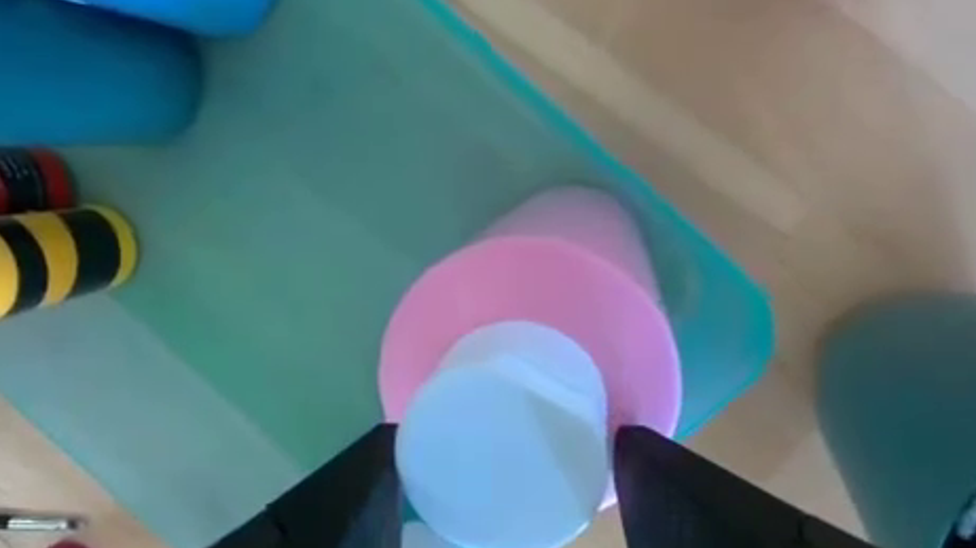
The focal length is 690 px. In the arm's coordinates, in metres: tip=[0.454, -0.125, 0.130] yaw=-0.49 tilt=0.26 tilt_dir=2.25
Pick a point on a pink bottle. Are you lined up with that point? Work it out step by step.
Pink bottle: pixel (532, 394)
Going straight down, the gripper lands at: (520, 454)
Gap right in the picture ≈ 0.003 m
Gap up in the picture ≈ 0.014 m
Picture right, in the arm's axes = (cos(yaw), sin(yaw)) = (cos(-0.49), sin(-0.49)) = (0.882, -0.471)
Picture up, in the arm's axes = (-sin(yaw), cos(yaw)) = (0.471, 0.882)
Move = gap right · picture right + gap up · picture up = 0.003 · (0.882, -0.471) + 0.014 · (0.471, 0.882) = (0.009, 0.011) m
Target = tip + move = (0.454, -0.125) + (0.009, 0.011) = (0.463, -0.114) m
Distance to move = √(0.009² + 0.011²) = 0.014 m
Lined up (within 0.02 m)? 0.014 < 0.02, so yes
